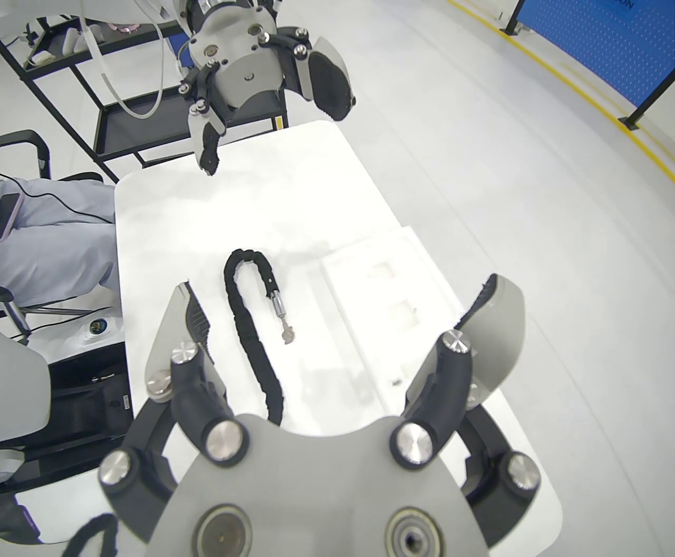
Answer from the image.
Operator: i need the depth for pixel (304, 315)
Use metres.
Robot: 0.480 m.
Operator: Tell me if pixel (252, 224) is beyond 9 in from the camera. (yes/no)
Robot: Yes.
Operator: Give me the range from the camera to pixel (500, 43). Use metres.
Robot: 1.972 m.
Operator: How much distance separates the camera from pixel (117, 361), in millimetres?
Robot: 731 mm.
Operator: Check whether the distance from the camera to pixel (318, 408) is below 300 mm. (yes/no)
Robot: No.
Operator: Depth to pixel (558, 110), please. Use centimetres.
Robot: 165.1 cm.
